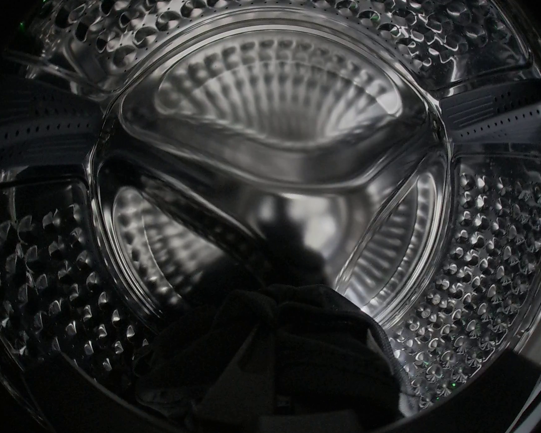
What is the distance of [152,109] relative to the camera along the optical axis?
0.128 m

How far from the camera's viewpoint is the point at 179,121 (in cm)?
13.7

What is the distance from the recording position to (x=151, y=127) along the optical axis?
13.1 centimetres

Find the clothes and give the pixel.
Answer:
(280,354)

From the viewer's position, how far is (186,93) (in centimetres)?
13.3

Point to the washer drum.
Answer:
(481, 236)

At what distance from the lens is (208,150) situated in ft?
0.449

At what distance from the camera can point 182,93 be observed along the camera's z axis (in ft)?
0.434

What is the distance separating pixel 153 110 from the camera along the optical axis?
12.9 centimetres

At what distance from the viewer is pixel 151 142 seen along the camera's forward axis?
132 mm
